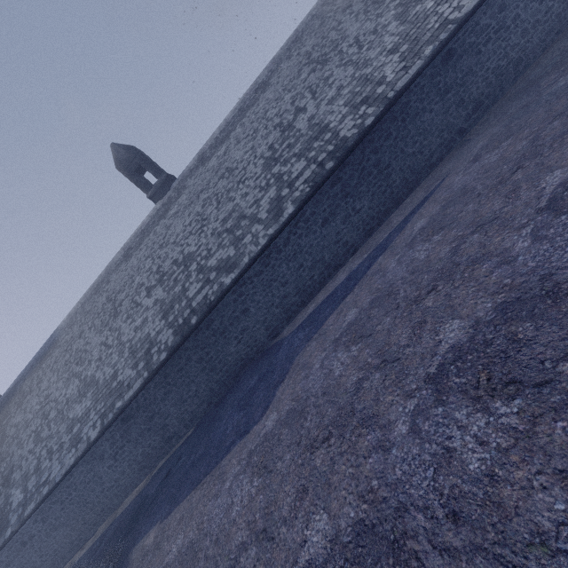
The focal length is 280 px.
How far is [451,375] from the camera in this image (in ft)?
12.3

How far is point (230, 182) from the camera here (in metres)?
13.7

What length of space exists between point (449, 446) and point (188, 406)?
448 inches

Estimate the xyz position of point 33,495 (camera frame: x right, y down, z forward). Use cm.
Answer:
(-1152, 973, 1305)

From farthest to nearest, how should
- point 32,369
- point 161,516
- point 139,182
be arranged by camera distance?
point 32,369 > point 139,182 > point 161,516

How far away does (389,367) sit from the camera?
15.9 ft

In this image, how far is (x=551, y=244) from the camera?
3936 millimetres

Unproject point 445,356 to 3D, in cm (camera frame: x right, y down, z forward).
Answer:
(231, 103, 404)

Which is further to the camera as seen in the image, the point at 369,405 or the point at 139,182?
the point at 139,182

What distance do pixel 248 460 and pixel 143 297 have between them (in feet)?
33.8

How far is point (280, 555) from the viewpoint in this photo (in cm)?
393

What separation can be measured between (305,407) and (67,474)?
517 inches

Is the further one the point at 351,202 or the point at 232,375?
the point at 232,375

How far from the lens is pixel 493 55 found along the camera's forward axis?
9969 mm

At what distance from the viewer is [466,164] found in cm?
844

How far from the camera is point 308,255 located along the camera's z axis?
11.1 m

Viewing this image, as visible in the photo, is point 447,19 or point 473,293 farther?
point 447,19

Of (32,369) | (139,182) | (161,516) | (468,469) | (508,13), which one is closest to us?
(468,469)

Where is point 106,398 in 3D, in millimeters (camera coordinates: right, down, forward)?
(-7890, 5122, 12656)

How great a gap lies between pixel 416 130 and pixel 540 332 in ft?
31.5

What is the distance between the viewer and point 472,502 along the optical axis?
2613 mm

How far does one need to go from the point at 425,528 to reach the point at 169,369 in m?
11.0

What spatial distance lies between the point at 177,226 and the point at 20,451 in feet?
47.5
